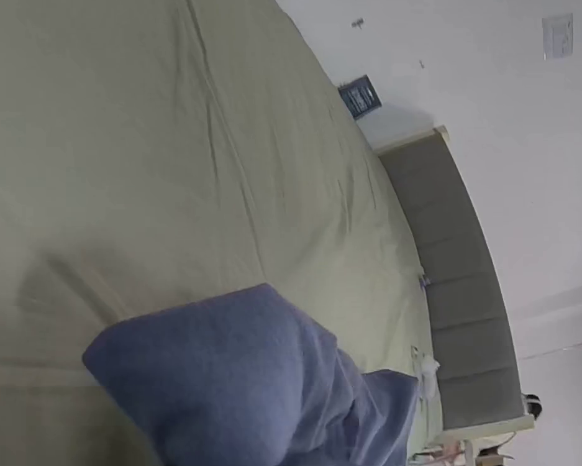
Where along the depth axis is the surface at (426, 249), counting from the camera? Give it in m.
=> ~1.234 m
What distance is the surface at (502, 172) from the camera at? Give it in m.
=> ~1.812 m
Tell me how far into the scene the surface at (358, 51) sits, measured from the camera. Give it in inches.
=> ~45.9 in
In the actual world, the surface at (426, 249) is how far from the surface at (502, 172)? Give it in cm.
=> ~101.5 cm
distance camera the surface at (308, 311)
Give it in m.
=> ~0.296 m
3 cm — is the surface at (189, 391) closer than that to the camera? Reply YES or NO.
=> NO
